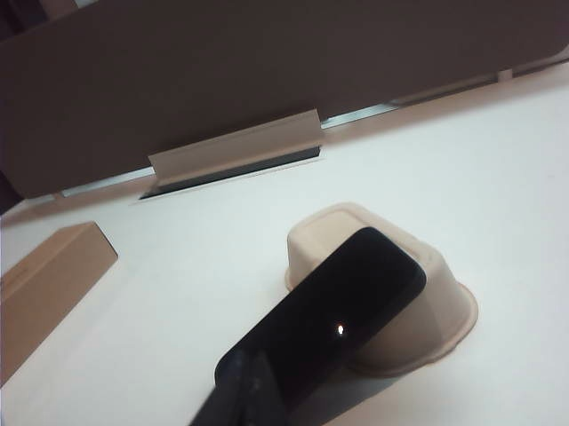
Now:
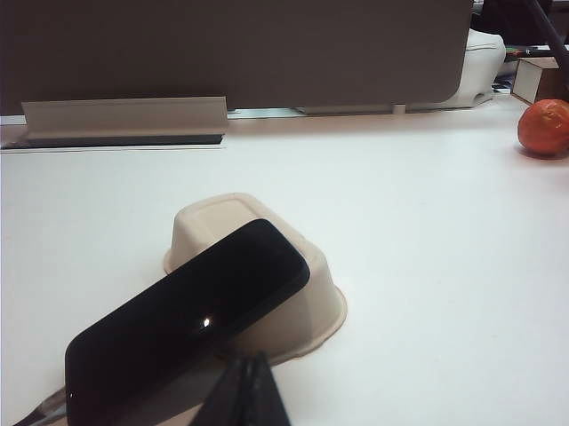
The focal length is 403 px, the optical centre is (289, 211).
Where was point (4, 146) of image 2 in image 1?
[141, 197]
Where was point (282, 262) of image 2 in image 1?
[395, 268]
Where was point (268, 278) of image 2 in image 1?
[384, 286]
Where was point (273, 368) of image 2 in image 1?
[406, 376]
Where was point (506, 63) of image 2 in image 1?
out of view
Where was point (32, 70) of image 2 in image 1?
[151, 126]
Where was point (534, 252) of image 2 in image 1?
out of view
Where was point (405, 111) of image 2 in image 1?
[513, 75]
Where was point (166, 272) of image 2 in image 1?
[289, 289]
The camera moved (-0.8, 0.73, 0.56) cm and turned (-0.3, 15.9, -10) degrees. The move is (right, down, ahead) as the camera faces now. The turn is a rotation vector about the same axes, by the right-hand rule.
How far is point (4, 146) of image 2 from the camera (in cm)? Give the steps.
In image 1: (141, 197)
Lens distortion: small
Without the rotation = (141, 197) rotated by (0.3, -15.9, 10) degrees = (2, 152)
Shift in y = 152 - 146 = 6 px, too small to triangulate
Estimated depth ≈ 69.4 cm
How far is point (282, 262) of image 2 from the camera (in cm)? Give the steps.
In image 1: (395, 268)
Lens distortion: small
Without the rotation = (395, 268) rotated by (0.3, -15.9, 10) degrees = (270, 272)
Shift in x = 270 - 282 = -12 px
Pixels from centre = 270 - 289 = -19 px
Depth = (focal length * move right - pixels from centre * move ahead) / shift = (403 * (-0.8) - (-19) * 0.56) / (-12) = (-322.4 - (-10.64)) / (-12) = -311.76 / (-12) = 26.0 cm
